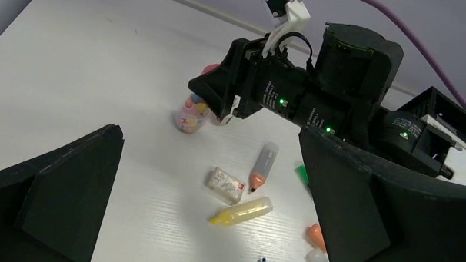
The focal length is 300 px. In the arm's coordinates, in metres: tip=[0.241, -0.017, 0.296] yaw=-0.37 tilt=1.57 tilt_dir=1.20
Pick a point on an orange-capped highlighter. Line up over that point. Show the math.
Orange-capped highlighter: pixel (313, 230)
Spot straight below the gripper: (130, 252)
Gap right in the image ≈ 0.263 m
Gap up in the image ≈ 0.046 m
Image right, in the arm's axes = (cos(yaw), sin(yaw)) = (cos(-0.37), sin(-0.37)) = (0.932, -0.362)
Image up, in the arm's axes = (-sin(yaw), cos(yaw)) = (0.362, 0.932)
Move = gap right × image right + gap up × image up = 0.263 × (0.932, -0.362) + 0.046 × (0.362, 0.932) = (0.262, -0.052) m
Goal = tip + move = (0.241, -0.017) + (0.262, -0.052) = (0.503, -0.069) m
Length of the move = √(0.262² + (-0.052)²) = 0.267 m
Already lined up (within 0.02 m)? 0.267 ≥ 0.02, so no
